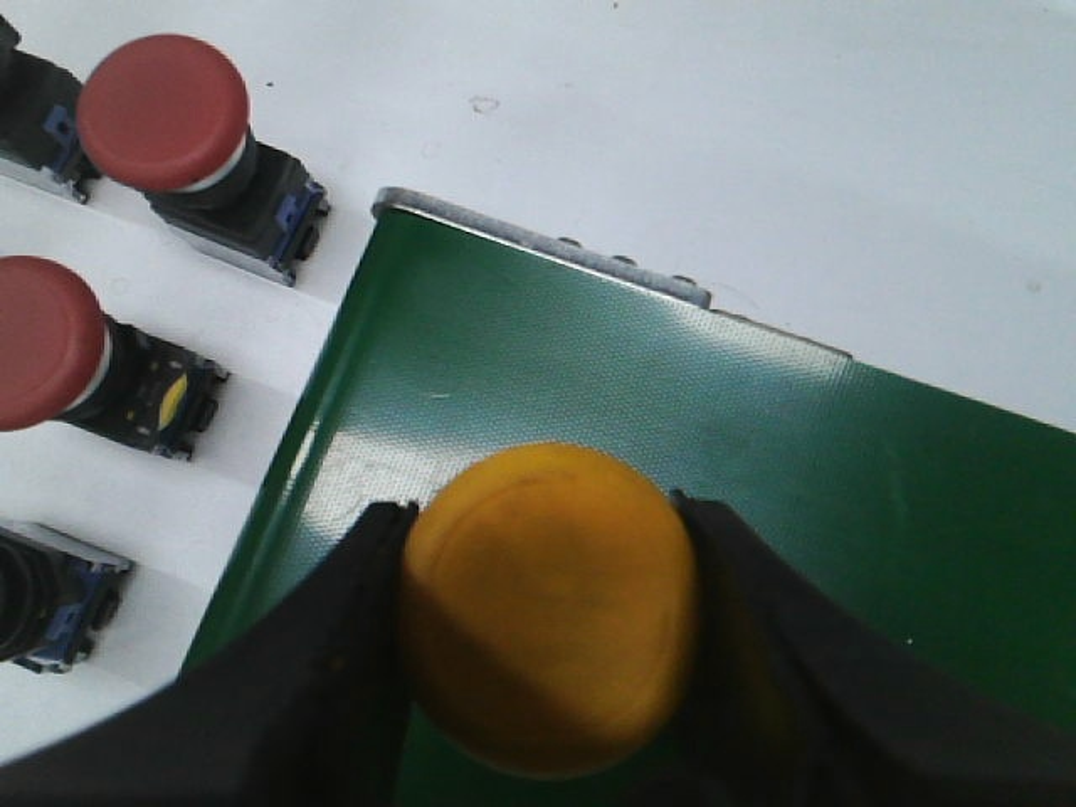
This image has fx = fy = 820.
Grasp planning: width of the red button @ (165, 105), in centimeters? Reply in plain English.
Around 3.7 cm across.
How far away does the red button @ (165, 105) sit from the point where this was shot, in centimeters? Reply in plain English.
About 18.7 cm.
